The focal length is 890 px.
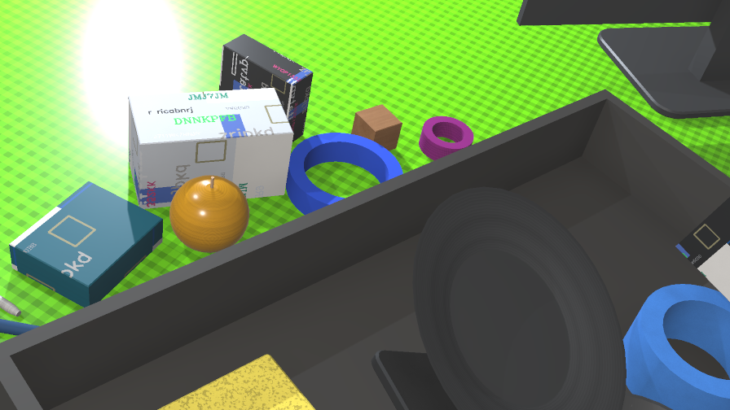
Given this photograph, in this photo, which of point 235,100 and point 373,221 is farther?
point 235,100

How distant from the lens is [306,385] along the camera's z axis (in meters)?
0.64

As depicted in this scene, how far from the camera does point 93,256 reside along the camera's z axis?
659 mm

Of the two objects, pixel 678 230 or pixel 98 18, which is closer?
pixel 678 230

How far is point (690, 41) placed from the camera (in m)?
1.10

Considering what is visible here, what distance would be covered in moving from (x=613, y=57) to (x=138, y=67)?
54.0 cm

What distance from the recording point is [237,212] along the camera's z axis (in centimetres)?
69.2

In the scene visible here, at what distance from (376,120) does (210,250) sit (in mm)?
220

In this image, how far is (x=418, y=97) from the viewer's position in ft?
3.05

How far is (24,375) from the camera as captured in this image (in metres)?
0.55

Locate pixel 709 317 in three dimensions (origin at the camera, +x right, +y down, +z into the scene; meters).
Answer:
(0.274, 0.090, 0.712)

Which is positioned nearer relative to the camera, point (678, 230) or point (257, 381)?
point (257, 381)

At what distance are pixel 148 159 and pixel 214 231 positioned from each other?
3.25 inches

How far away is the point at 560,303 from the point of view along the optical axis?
2.128ft

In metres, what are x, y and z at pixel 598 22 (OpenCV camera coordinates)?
(0.250, -0.196, 0.957)

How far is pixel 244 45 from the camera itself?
81.2 cm

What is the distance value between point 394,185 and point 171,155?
179mm

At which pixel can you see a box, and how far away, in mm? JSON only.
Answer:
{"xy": [208, 142], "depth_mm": 715}

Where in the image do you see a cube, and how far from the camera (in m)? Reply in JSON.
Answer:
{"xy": [378, 126], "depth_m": 0.828}
